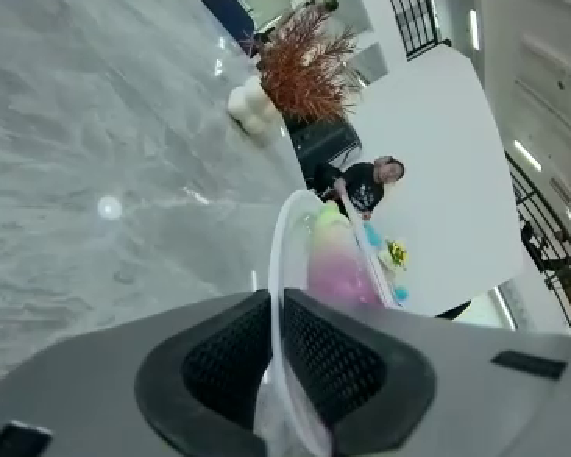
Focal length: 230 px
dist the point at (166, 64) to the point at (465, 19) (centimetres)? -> Approximately 631.4 cm.
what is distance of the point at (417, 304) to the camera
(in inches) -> Approximately 97.8 in.
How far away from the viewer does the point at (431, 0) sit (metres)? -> Approximately 2.618 m.
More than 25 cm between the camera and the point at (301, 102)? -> Yes.
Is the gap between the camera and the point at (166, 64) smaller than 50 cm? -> Yes.
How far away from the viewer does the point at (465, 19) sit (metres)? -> Approximately 3.027 m.
